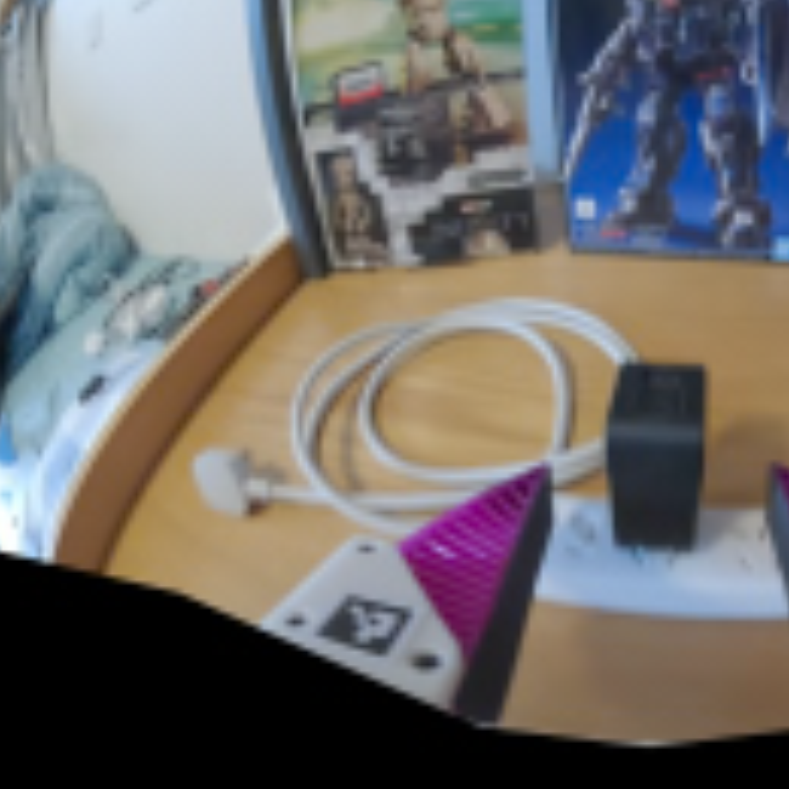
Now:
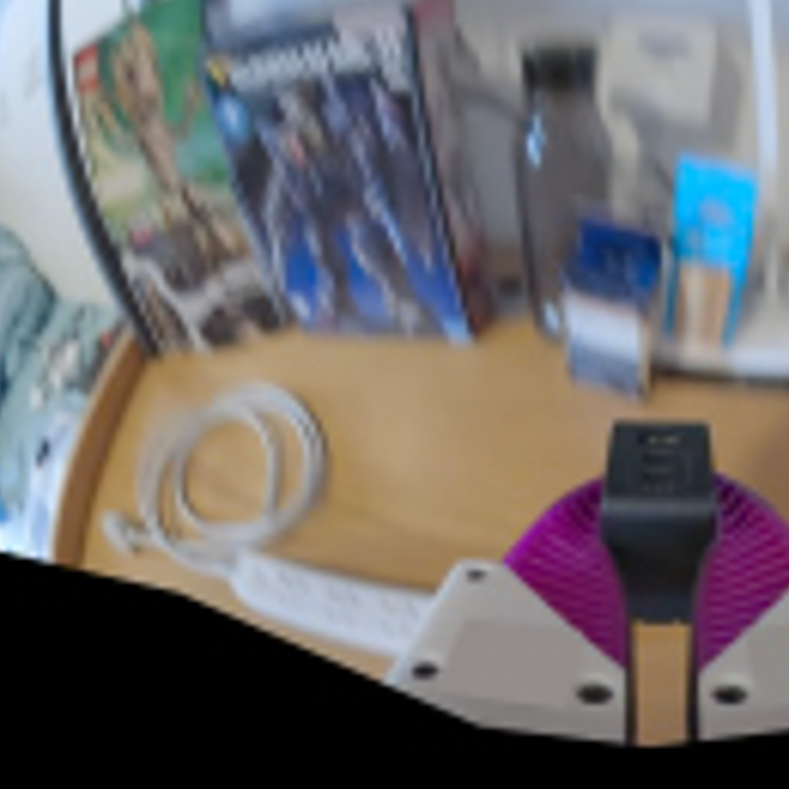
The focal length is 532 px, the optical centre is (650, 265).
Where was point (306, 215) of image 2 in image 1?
[652, 78]
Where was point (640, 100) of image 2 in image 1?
out of view
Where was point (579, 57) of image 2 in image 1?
out of view
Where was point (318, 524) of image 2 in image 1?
hidden
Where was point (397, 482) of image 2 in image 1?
[764, 396]
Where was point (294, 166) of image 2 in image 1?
[658, 11]
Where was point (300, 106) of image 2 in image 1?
out of view
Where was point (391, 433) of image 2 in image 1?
[736, 346]
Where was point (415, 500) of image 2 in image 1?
out of view
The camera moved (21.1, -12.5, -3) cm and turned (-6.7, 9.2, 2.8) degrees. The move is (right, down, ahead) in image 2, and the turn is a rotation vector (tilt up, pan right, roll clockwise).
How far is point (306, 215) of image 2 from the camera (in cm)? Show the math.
Same point in image 1: (652, 78)
Lens distortion: too large to triangulate
Estimated depth ≈ 35.4 cm
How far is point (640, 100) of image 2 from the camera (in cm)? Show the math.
Same point in image 1: out of view, so can't triangulate
Estimated depth ≈ 45.0 cm
